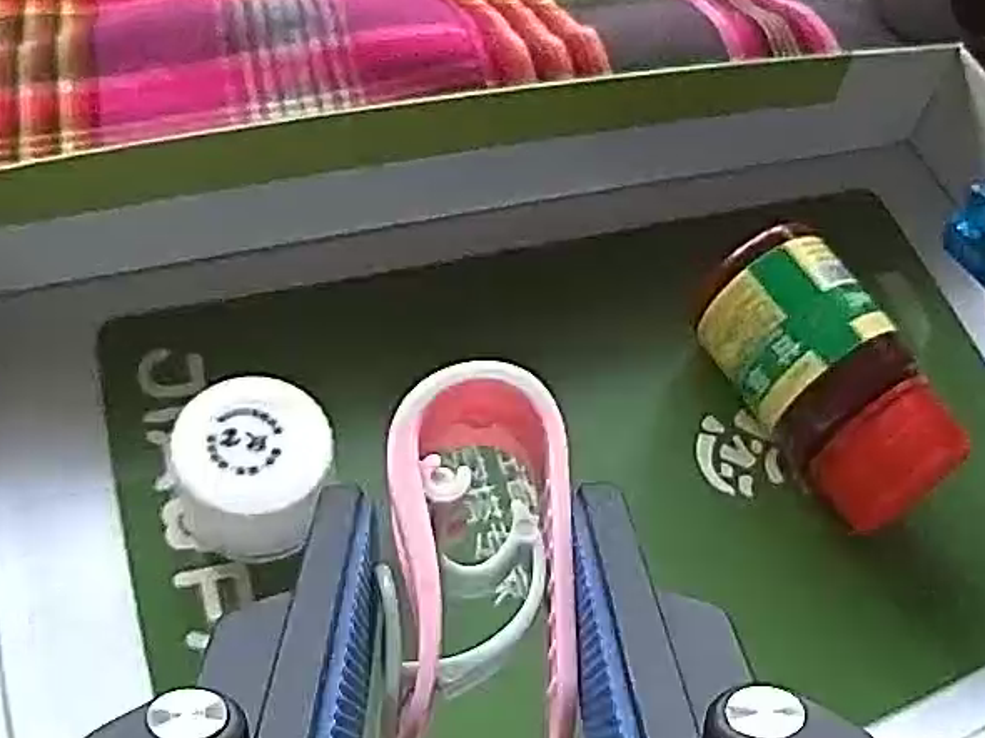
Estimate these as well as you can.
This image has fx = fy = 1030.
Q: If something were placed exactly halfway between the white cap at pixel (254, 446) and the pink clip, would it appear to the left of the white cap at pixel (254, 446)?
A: no
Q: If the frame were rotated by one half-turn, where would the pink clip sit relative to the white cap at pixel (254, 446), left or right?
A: left
